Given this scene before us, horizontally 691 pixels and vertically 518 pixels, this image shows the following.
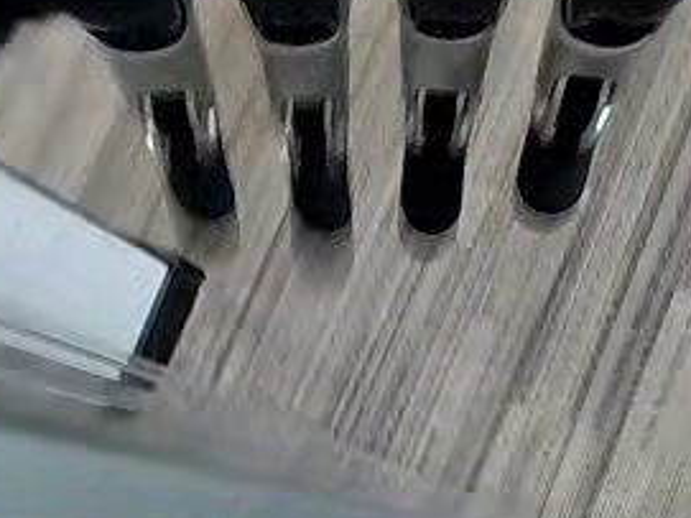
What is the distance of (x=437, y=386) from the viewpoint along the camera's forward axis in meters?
0.678

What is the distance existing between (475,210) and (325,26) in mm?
610

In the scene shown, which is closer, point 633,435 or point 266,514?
point 266,514

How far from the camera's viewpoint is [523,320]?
673 mm

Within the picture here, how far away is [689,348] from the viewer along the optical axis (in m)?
0.614

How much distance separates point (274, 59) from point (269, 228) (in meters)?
0.657

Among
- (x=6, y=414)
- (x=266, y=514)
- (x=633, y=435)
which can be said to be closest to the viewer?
(x=6, y=414)

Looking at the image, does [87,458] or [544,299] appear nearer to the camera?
[87,458]

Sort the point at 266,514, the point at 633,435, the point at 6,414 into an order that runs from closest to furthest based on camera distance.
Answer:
the point at 6,414, the point at 266,514, the point at 633,435

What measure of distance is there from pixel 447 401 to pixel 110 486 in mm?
588

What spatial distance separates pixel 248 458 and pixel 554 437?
0.539 m

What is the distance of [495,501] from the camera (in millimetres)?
627

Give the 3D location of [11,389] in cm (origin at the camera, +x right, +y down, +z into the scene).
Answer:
(-3.9, 1.5, 9.5)

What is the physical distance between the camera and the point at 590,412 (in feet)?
2.045

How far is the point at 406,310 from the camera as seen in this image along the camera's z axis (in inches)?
27.96

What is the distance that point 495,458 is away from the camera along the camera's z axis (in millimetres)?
638

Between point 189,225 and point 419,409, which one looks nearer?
point 189,225

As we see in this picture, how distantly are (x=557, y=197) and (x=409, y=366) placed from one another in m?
0.529

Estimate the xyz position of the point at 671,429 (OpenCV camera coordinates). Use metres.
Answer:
(0.250, 0.129, 0.596)

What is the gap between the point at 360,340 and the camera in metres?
0.712

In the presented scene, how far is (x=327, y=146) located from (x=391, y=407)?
1.831ft

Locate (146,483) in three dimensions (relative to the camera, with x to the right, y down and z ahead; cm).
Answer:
(-2.7, 3.0, 10.7)

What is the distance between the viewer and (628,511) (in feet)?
1.921
